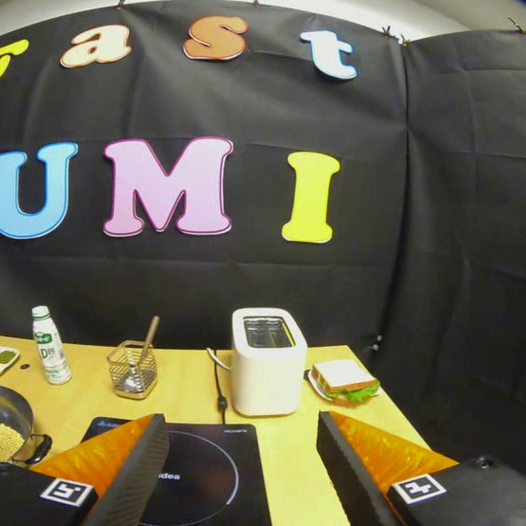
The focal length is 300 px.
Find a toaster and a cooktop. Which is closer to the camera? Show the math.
Toaster: pixel (268, 361), depth ≈ 50.2 cm
Cooktop: pixel (202, 503), depth ≈ 30.3 cm
Comparison: 30.3 < 50.2
Answer: cooktop
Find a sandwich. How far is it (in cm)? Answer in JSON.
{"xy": [344, 378], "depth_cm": 58.6}
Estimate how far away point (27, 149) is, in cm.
70.2
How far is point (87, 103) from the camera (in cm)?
71.7
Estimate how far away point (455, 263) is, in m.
0.825
